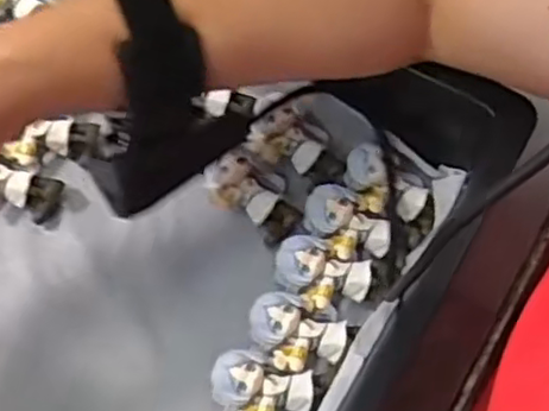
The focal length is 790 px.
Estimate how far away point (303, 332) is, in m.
0.402
